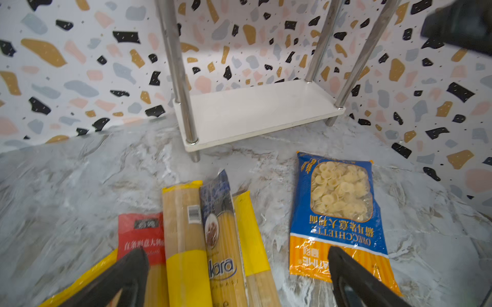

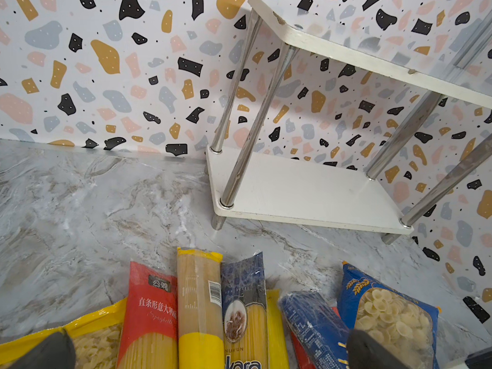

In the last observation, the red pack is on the left.
